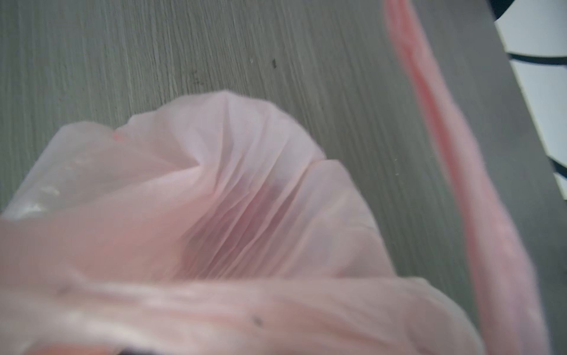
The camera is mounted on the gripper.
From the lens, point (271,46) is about 8 in away.
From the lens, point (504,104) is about 10 in away.
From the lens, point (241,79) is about 8 in away.
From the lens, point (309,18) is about 9 in away.
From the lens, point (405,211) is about 8 in away.
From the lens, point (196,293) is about 5 in away.
